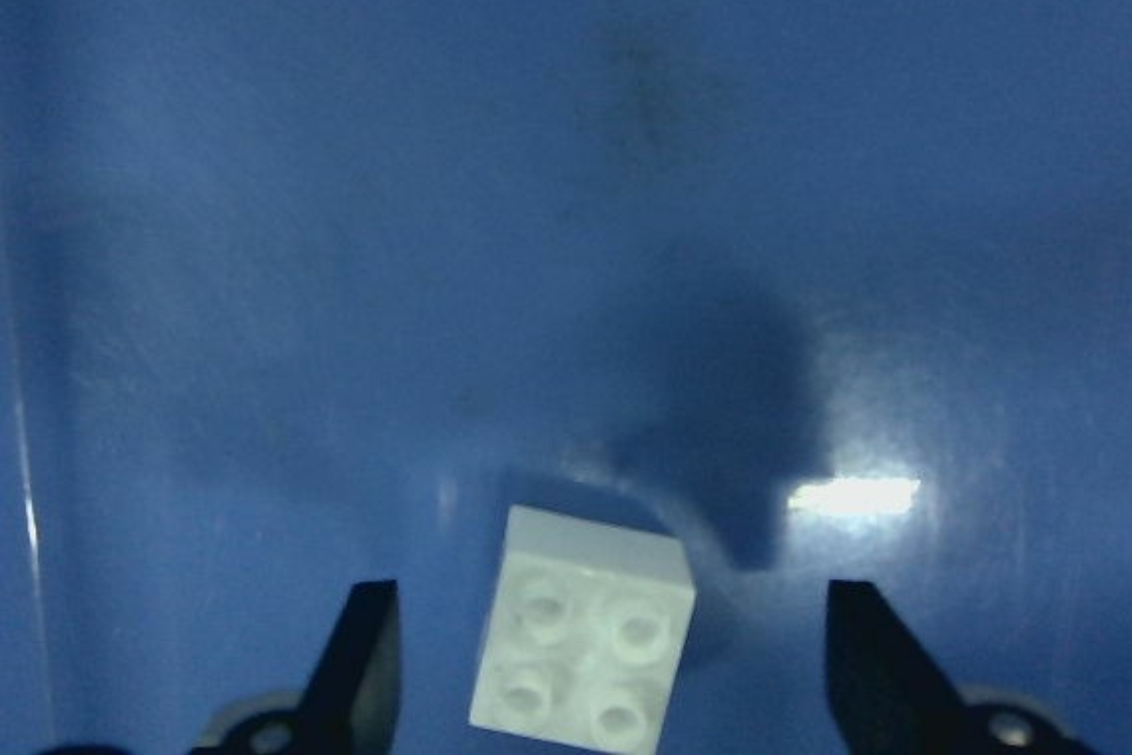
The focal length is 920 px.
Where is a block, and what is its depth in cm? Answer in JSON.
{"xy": [592, 600], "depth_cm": 15.8}
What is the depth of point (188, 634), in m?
0.179
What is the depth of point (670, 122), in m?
0.163
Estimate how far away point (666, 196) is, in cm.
16.5
